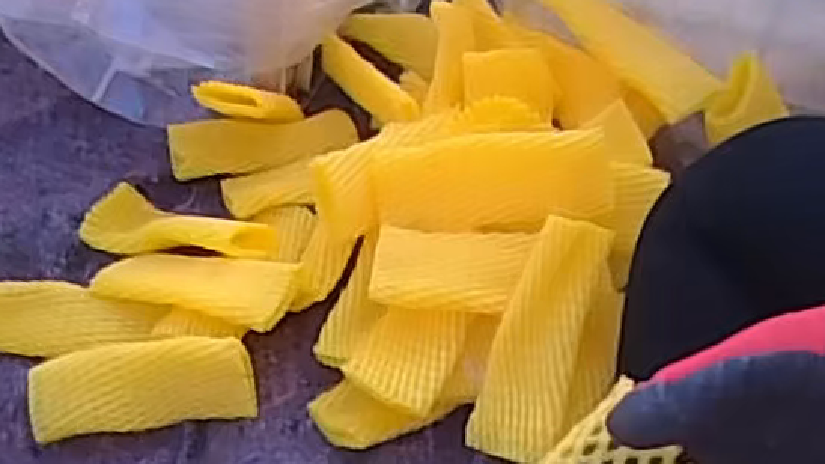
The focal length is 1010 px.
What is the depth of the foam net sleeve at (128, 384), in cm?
66.8
